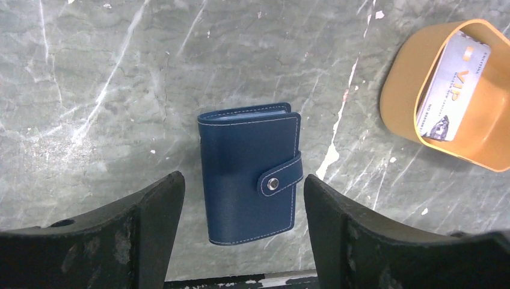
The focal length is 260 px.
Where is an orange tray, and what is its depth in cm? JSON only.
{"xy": [479, 146], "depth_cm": 30.3}
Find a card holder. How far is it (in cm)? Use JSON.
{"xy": [252, 167], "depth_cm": 19.1}
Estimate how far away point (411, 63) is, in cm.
20.6
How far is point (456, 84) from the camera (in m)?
0.225
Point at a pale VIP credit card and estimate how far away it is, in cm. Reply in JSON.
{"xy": [464, 56], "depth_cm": 21.7}
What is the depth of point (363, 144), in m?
0.250
